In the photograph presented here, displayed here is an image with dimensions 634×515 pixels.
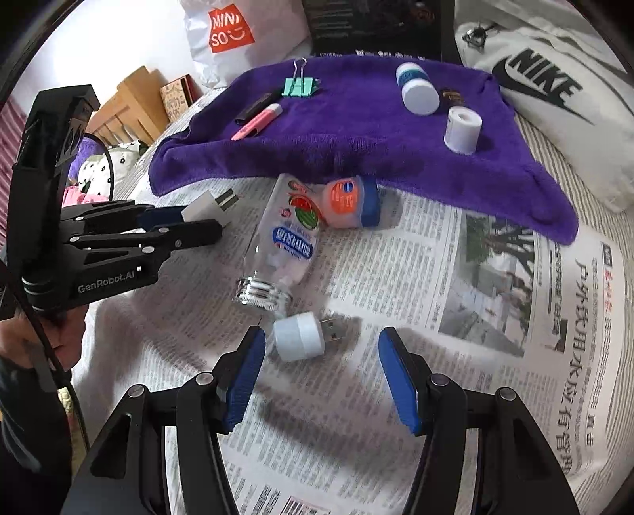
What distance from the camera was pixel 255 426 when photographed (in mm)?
108

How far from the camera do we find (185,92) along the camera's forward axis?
1.703 feet

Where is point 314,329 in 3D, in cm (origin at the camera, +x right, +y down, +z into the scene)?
(-0.3, 2.8, 11.0)

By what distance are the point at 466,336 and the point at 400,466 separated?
7.7cm

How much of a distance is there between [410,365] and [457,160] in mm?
118

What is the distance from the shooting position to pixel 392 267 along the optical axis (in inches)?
5.46

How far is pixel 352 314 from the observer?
132 millimetres

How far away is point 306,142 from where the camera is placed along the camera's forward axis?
0.146m

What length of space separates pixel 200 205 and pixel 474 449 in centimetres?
23.1

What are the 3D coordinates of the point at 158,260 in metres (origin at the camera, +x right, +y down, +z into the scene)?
(-0.086, -0.005, 0.107)

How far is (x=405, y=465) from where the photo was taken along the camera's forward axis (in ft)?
0.278

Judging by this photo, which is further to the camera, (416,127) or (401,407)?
(416,127)

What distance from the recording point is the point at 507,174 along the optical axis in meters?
0.108

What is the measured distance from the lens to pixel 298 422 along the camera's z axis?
105 millimetres

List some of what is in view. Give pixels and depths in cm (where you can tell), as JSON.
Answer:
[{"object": "small white USB plug", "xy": [301, 337], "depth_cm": 11.0}, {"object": "orange jar", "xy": [349, 202], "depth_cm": 14.0}, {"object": "clear bottle", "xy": [281, 246]}]

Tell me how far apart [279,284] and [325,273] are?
0.115 ft

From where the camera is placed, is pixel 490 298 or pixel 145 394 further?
pixel 490 298

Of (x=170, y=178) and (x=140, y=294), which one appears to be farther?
(x=170, y=178)
